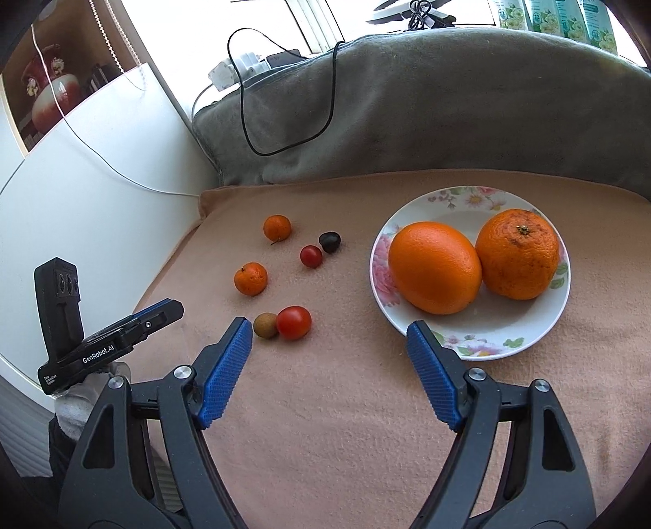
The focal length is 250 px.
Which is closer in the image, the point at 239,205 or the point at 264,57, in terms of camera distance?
the point at 264,57

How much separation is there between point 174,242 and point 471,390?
0.54 metres

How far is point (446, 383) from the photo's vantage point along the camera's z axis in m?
0.07

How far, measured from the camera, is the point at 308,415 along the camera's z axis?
170mm

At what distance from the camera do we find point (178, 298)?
1.141 ft

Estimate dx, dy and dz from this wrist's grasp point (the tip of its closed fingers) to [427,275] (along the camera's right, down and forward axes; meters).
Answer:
(0.067, -0.024, 0.031)

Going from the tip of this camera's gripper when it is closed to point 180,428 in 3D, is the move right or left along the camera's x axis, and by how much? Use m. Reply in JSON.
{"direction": "left", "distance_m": 0.040}

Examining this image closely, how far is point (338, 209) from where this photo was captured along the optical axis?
33.5 centimetres

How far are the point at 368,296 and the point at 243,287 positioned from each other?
14.4 centimetres

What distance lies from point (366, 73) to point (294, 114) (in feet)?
0.39

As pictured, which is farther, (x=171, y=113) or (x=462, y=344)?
(x=171, y=113)

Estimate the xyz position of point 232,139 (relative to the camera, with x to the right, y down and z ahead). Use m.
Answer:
(-0.177, -0.219, 0.408)

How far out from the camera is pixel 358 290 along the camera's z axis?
23.9 cm

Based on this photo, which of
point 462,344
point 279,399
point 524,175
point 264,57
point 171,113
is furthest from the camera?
point 171,113

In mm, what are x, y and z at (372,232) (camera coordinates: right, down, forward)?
(52, -28, 282)

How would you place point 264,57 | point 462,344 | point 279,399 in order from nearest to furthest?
point 462,344 < point 279,399 < point 264,57

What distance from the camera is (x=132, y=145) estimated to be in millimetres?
334

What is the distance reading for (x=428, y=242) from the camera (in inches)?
6.46

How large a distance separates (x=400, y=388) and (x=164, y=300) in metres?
0.23

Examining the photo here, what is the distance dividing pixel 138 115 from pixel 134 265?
0.30m

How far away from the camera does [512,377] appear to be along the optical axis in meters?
0.13

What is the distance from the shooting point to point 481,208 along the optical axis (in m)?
0.22

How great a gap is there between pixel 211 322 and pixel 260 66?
1.269 feet

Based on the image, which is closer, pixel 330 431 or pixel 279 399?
pixel 330 431

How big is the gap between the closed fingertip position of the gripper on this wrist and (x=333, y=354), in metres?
0.09

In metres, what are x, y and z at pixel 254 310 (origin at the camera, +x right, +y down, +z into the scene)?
(-0.083, 0.062, 0.275)

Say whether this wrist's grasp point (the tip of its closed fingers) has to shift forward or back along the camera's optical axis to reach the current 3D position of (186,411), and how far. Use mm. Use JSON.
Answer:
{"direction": "back", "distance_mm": 76}
